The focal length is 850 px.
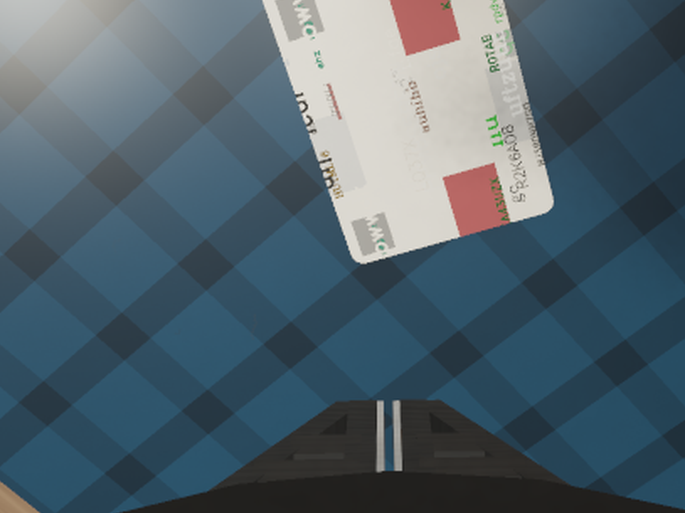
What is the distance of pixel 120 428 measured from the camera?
250 mm

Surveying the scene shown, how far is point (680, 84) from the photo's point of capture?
0.662 ft

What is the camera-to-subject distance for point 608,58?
200mm

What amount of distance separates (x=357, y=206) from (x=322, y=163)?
1.4 centimetres

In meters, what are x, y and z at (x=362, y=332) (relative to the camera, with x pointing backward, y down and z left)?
(-0.234, 0.020, -0.006)

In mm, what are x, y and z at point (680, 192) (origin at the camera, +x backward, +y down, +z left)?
(-213, -16, -86)

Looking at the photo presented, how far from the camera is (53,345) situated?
0.786 feet

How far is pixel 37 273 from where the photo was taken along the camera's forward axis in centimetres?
23.1

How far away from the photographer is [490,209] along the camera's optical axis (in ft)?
0.710

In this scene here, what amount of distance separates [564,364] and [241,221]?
0.316ft

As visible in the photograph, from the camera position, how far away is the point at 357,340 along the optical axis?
0.235 meters

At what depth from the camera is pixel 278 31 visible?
201 millimetres
